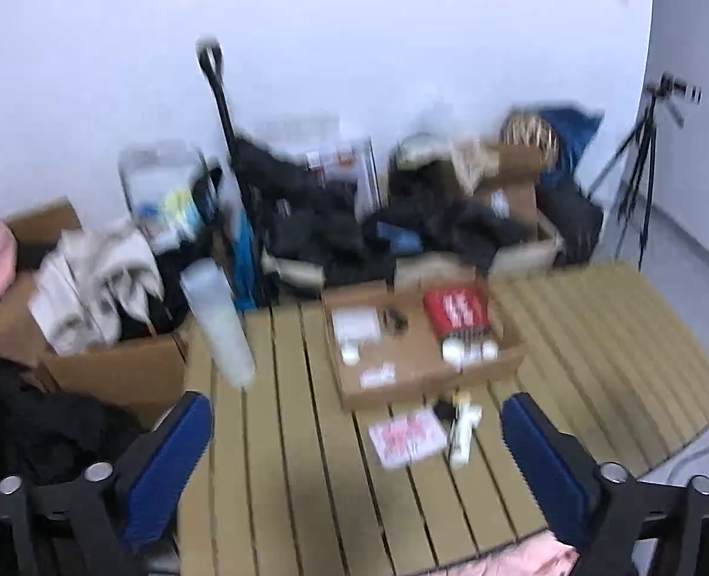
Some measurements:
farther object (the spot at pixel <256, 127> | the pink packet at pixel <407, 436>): spot at pixel <256, 127>
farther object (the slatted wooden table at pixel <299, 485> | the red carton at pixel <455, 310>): red carton
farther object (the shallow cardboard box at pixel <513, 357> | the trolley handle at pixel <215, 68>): trolley handle
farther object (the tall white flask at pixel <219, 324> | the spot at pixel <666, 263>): spot at pixel <666, 263>
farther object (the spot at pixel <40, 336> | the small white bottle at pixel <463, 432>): spot at pixel <40, 336>
